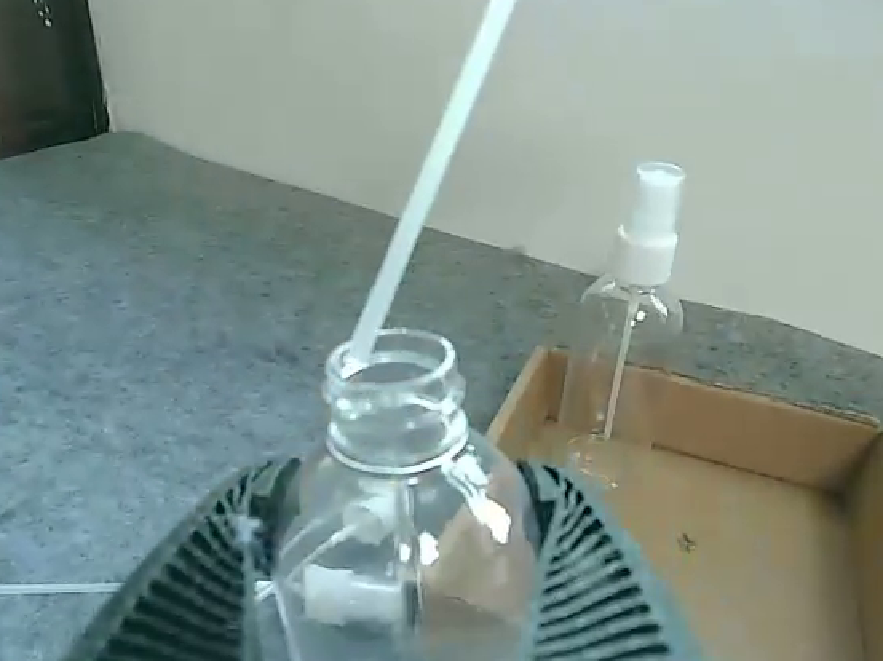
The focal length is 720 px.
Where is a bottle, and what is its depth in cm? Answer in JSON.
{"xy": [404, 567], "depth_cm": 9.8}
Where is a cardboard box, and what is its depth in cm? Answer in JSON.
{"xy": [773, 511], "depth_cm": 31.0}
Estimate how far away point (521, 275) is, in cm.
49.4
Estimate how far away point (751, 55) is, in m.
0.391
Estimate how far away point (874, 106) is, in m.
0.371
